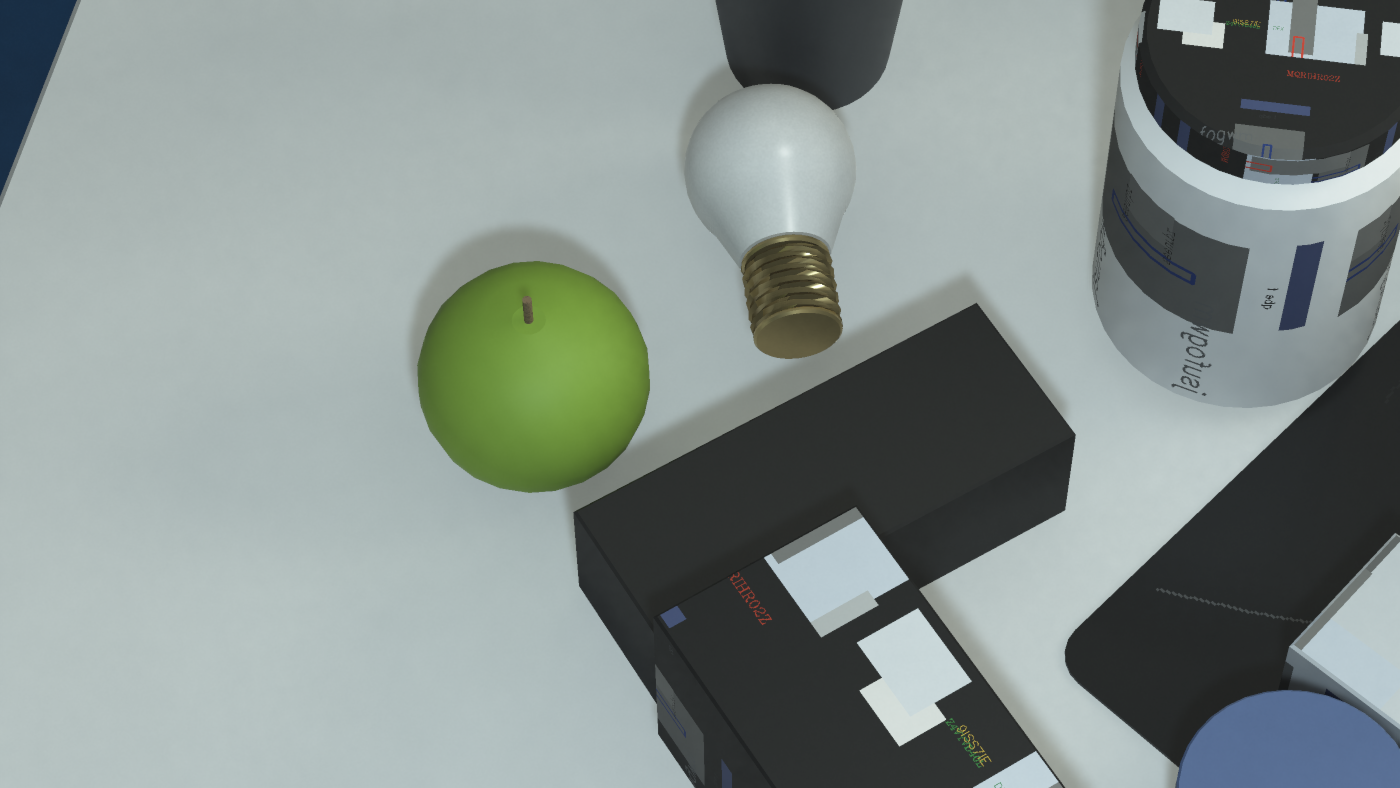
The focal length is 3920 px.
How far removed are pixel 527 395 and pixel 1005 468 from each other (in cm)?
12.8

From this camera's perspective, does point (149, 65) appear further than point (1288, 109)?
Yes

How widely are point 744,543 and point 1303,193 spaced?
17.1 cm

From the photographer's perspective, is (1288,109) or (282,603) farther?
(282,603)

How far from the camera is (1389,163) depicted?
1.009m

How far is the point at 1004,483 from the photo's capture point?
104.4 centimetres

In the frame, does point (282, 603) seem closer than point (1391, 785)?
No

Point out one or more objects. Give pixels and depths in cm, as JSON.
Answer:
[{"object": "bulb", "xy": [776, 208], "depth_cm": 108.5}]

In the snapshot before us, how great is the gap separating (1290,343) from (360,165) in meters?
0.277

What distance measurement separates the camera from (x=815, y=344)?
42.81 inches

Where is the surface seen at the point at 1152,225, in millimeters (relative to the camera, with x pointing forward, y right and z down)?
(1037, 120, -45)

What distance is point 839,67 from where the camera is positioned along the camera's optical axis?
1.129 m

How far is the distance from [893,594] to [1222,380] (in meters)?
0.140

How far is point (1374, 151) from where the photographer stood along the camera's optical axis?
99.9cm

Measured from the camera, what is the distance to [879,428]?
41.15 inches

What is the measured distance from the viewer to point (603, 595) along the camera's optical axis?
1.048 meters

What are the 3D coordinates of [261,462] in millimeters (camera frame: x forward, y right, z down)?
(1092, -122, 19)

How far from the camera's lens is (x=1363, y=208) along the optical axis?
101.4 centimetres
